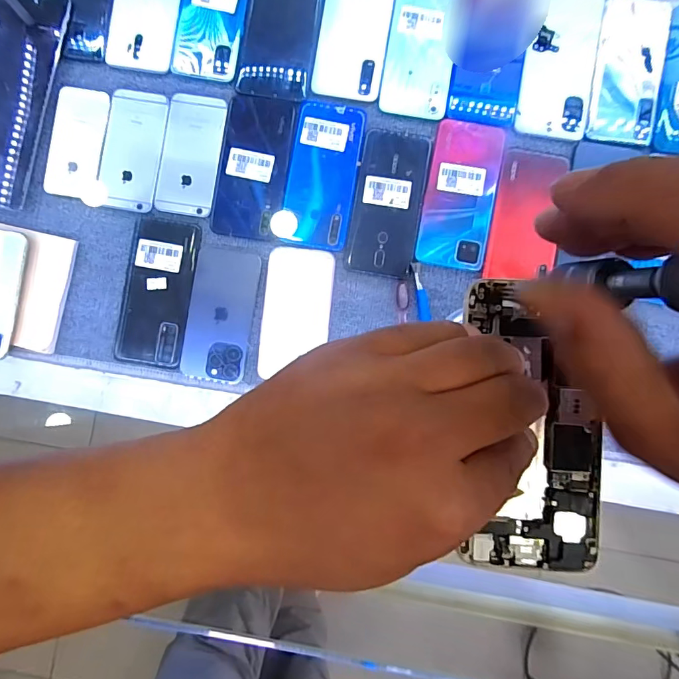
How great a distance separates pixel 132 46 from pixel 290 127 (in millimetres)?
201

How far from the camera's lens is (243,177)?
18.43 inches

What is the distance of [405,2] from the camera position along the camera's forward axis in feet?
1.583

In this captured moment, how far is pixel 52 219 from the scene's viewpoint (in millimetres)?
450

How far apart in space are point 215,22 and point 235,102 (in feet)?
0.301

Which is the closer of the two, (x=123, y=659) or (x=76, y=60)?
(x=76, y=60)

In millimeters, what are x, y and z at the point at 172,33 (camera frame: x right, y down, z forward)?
(-192, -346, 453)

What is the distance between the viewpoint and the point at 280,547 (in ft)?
0.511

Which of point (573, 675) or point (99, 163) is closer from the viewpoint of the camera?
point (99, 163)

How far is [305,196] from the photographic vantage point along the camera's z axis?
48.0 cm

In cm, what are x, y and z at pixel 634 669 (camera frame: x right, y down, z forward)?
(70.7, 81.3, 126.6)

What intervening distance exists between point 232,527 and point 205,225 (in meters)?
0.385

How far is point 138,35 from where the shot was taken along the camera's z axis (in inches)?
17.54

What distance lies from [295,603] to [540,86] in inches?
42.31

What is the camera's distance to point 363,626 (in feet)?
3.472

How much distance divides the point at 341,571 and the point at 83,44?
58.2 cm

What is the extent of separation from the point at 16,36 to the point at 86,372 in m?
0.605

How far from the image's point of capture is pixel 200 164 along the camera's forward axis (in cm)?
46.4

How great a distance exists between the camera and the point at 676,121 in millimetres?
526

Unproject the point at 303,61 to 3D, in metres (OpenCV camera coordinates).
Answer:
(-0.046, -0.314, 0.476)

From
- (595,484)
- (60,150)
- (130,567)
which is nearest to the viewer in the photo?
(130,567)

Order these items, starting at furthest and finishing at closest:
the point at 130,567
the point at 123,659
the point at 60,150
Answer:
1. the point at 123,659
2. the point at 60,150
3. the point at 130,567

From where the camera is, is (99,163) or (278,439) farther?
(99,163)
